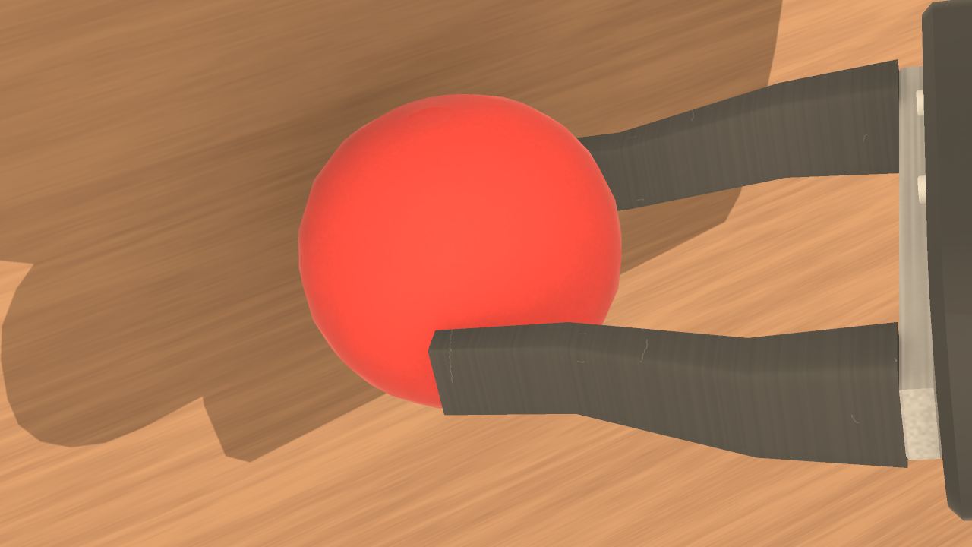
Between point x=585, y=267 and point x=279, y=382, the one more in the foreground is point x=585, y=267.
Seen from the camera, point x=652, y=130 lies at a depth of 39.5 cm.
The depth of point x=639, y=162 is 39.3 cm.
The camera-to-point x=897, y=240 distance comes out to 54.2 cm.
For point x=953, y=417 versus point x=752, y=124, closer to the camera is point x=953, y=417.
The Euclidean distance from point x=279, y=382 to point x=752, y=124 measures 12.0 cm.
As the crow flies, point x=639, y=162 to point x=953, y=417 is 11.8 cm.
